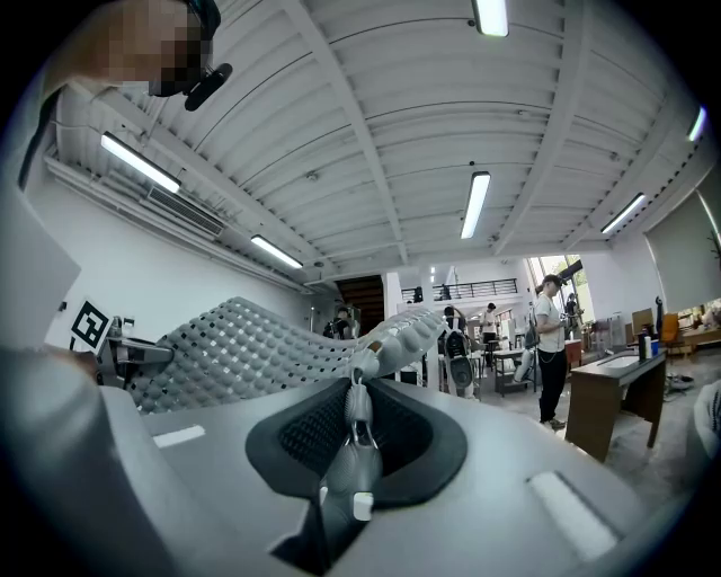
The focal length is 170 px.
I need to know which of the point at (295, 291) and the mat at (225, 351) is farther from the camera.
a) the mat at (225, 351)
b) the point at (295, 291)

b

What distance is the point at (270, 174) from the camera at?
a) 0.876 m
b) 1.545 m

b

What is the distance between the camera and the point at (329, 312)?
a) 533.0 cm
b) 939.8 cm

a

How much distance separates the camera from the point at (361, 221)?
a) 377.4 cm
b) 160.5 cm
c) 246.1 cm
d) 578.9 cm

c

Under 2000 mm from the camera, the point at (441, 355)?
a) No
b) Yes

a

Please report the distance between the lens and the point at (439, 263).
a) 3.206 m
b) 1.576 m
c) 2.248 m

a

